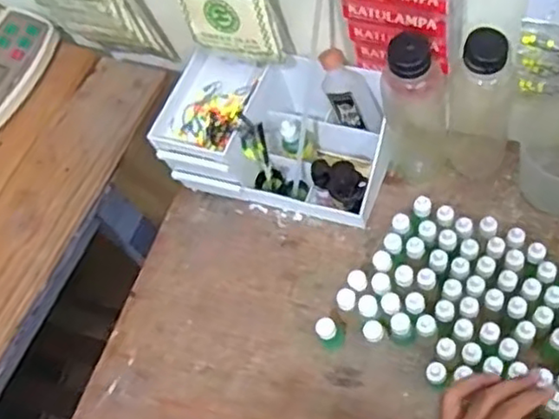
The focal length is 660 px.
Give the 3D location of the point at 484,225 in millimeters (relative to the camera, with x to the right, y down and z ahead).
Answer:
(209, 16, 638)

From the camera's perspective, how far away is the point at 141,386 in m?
0.708

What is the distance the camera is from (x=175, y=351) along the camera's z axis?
0.713 m

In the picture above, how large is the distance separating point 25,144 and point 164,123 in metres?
0.151

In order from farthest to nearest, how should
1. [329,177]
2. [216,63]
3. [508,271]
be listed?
1. [216,63]
2. [329,177]
3. [508,271]

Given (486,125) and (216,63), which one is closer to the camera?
(486,125)

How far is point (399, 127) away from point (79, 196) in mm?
339

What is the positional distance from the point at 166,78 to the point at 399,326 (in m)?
0.388

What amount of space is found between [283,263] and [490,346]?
0.245m

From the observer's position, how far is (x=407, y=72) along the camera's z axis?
601 mm

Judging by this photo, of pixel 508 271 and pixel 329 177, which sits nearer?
pixel 508 271

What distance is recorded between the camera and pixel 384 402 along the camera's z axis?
2.069ft

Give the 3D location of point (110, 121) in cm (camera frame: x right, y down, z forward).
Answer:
(-17.5, -9.6, 77.6)

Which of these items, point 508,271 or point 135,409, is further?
point 135,409

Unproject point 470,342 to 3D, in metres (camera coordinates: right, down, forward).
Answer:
(0.180, 0.126, 0.595)

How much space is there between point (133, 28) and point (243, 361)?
1.202ft

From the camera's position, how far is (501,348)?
0.583 metres

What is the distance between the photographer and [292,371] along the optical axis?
2.201 ft

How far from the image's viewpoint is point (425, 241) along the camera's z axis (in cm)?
65.3

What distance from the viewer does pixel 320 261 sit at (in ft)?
2.354

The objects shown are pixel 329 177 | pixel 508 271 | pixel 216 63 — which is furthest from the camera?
pixel 216 63

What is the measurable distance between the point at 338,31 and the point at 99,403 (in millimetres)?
449

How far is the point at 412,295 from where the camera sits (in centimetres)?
63.2
